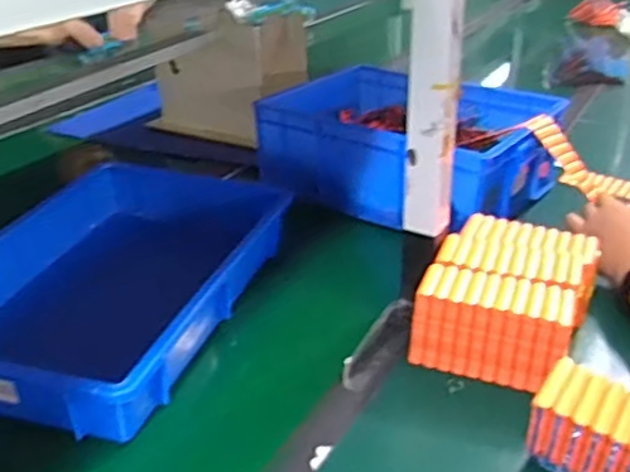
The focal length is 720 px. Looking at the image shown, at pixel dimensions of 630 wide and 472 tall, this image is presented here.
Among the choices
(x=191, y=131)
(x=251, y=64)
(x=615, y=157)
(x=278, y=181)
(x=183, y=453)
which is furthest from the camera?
(x=615, y=157)

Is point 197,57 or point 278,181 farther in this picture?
point 197,57

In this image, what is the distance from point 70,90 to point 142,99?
0.440 ft

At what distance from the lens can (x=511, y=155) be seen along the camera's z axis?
0.96m

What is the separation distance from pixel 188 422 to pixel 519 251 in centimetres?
43.9

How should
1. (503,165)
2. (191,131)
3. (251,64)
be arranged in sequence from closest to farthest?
(503,165)
(251,64)
(191,131)

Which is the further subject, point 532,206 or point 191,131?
point 191,131

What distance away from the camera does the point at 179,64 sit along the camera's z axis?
4.421 ft

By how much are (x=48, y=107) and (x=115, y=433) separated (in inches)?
35.20

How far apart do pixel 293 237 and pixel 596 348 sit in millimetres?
454

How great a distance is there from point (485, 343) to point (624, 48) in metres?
1.69

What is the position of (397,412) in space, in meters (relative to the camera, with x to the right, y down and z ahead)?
(0.081, 0.173, 0.707)

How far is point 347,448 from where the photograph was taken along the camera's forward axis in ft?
2.22

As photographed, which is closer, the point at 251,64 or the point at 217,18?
the point at 251,64

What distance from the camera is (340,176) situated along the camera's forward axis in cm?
108.4

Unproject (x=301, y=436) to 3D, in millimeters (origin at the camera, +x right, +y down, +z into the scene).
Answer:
(-13, 185, 667)

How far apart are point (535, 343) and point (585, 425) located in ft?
0.50

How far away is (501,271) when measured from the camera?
30.60 inches

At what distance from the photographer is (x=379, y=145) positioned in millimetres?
1025

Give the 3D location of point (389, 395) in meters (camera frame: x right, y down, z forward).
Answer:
(0.075, 0.160, 0.720)

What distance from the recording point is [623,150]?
7.233 ft

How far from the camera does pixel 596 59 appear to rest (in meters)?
1.81

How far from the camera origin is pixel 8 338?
2.726 ft
